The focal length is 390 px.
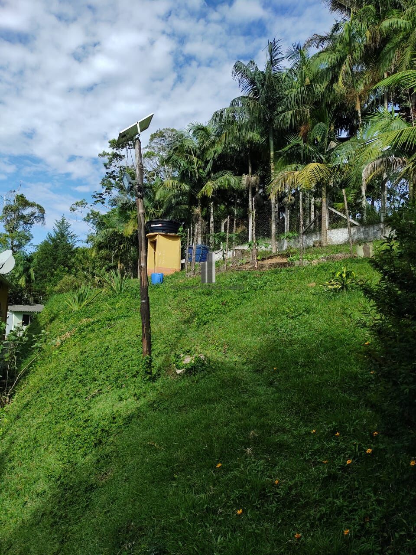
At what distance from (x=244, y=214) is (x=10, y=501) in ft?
75.6

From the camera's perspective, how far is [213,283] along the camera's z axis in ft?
42.7

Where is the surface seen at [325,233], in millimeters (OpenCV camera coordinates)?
(5576, -2084, 18344)

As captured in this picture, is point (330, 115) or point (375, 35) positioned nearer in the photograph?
point (375, 35)

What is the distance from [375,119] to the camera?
1158 cm

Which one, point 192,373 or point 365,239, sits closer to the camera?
point 192,373

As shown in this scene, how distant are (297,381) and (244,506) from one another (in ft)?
6.51

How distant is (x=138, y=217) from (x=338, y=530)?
6.14 m

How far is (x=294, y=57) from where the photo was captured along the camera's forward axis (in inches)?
853

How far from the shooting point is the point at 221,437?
4273 mm

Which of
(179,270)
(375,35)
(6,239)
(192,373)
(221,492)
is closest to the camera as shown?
(221,492)

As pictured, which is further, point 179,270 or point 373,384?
point 179,270

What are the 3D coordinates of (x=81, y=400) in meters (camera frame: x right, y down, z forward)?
(-2.28, 2.22, 6.98)

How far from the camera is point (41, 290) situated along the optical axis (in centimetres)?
3400

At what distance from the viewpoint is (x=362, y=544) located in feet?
8.69

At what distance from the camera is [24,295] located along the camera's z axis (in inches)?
1372

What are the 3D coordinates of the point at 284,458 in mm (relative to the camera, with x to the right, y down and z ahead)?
(738, 1759, 3754)

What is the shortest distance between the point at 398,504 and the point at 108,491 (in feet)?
9.96

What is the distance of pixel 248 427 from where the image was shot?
434 centimetres

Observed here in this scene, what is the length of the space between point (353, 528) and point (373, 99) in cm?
2036

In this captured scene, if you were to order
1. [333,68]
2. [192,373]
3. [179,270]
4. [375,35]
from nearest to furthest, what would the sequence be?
[192,373] < [375,35] < [333,68] < [179,270]

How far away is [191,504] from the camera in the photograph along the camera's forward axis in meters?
3.51

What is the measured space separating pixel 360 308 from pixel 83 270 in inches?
1201
